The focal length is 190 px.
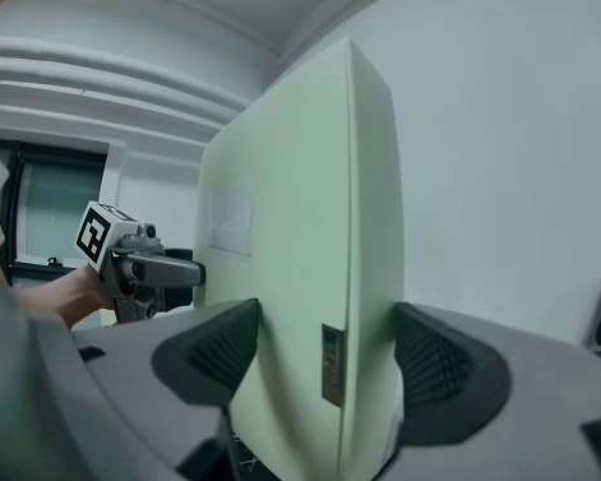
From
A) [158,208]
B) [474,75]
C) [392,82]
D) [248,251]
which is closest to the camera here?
[248,251]

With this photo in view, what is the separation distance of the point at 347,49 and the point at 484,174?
0.563m

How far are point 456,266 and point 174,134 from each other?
1793 mm

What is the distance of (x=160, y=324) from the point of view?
0.194 feet

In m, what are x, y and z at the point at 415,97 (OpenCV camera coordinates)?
(0.394, -0.488, 0.480)

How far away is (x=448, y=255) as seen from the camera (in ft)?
1.515

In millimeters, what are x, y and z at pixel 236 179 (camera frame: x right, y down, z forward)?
(-42, -38, 118)

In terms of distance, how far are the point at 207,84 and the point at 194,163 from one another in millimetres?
646

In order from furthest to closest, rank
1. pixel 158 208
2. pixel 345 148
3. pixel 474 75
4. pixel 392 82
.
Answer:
pixel 158 208
pixel 392 82
pixel 474 75
pixel 345 148

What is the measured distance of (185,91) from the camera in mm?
805

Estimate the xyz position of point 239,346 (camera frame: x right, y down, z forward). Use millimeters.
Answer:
(-29, 49, 85)

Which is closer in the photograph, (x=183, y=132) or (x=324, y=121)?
(x=324, y=121)

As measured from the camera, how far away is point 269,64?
59.25 inches

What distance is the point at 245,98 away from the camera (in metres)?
0.979

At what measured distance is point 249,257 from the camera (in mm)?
111

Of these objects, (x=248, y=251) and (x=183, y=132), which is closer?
(x=248, y=251)

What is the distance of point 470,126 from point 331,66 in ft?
1.986

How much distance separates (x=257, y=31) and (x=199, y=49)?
0.753 meters

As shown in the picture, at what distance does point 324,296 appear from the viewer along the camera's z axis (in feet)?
0.246

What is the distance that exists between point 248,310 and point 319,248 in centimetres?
5.1

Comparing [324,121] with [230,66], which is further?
[230,66]

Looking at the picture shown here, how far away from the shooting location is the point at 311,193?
7.8 centimetres

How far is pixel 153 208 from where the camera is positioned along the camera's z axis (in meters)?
1.189
